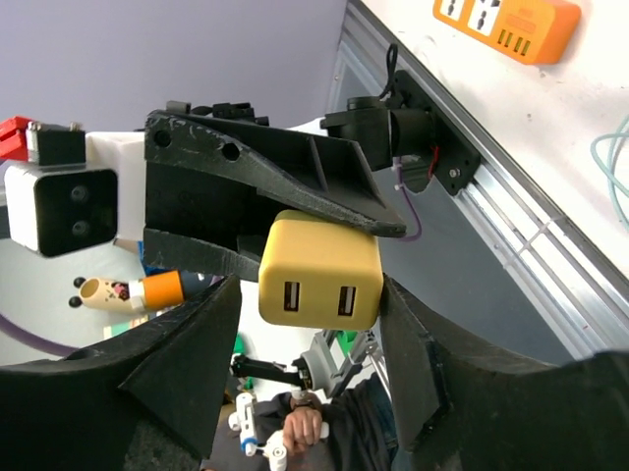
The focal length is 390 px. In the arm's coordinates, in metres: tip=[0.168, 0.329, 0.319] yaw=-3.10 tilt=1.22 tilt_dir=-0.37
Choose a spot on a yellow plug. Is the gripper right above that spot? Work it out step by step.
Yellow plug: pixel (319, 277)
Where the gripper would land: right of the image
Gap right in the image ≈ 0.023 m, after correcting for the viewing angle (in raw pixels, the point is left of the landing spot)
Gap up in the image ≈ 0.017 m
Image right, in the arm's axes = (cos(yaw), sin(yaw)) = (cos(-3.10), sin(-3.10)) = (-0.999, -0.042)
Image up, in the arm's axes = (-sin(yaw), cos(yaw)) = (0.042, -0.999)
Move = gap right × image right + gap up × image up = 0.023 × (-0.999, -0.042) + 0.017 × (0.042, -0.999) = (-0.022, -0.018) m
Goal = tip + move = (0.168, 0.329) + (-0.022, -0.018) = (0.146, 0.311) m
Length of the move = √((-0.022)² + (-0.018)²) = 0.028 m
Lined up (within 0.02 m)? 0.028 ≥ 0.02, so no
